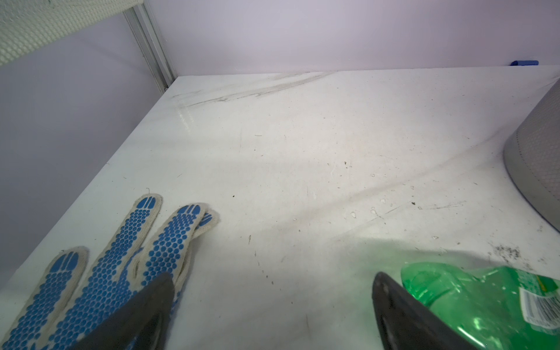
If the green bottle at pixel <498, 305> got shoved toward the blue-dotted work glove at pixel <53, 321>, would it move to the right from the camera's view? -> no
With only leftward moves allowed in the camera's view, which of the blue-dotted work glove at pixel <53, 321> or the green bottle at pixel <498, 305> should be moved to close the gap between them? -> the green bottle
